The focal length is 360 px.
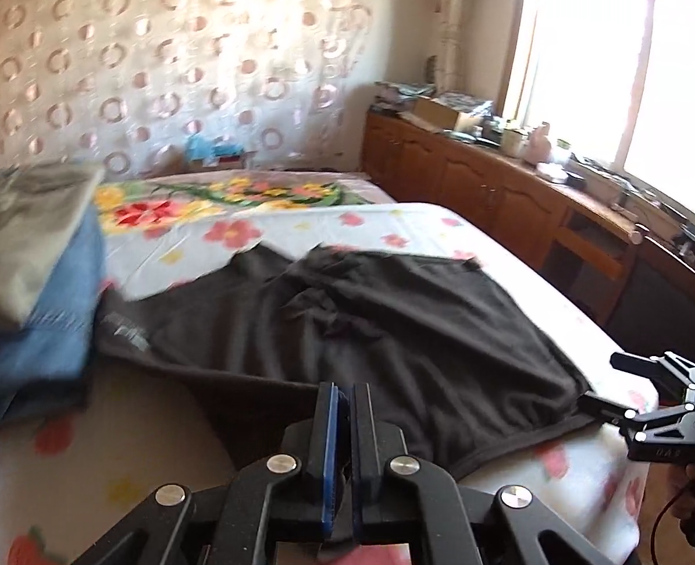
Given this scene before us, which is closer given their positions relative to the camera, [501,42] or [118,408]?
[118,408]

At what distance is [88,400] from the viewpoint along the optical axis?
0.179 metres

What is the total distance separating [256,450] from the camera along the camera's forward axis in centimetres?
17.4

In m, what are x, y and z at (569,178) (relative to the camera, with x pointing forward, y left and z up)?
(1.270, -0.932, 0.454)

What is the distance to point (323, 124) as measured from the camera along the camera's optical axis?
1.932 metres

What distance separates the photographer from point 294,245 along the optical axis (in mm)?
381

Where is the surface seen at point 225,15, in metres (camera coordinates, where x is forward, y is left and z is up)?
(1.363, 0.598, 1.356)

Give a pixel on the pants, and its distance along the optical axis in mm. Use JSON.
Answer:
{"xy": [411, 324], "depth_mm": 279}

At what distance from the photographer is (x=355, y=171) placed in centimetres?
219.1

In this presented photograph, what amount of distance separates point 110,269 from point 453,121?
5.501 ft

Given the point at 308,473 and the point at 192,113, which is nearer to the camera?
the point at 308,473

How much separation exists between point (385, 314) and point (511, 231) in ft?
4.173

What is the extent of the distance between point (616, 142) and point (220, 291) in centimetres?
176.1

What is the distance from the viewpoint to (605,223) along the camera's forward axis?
0.982m

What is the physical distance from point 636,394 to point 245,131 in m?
1.963

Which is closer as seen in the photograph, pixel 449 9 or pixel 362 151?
pixel 449 9

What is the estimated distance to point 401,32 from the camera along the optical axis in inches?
70.49

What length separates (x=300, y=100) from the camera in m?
1.795
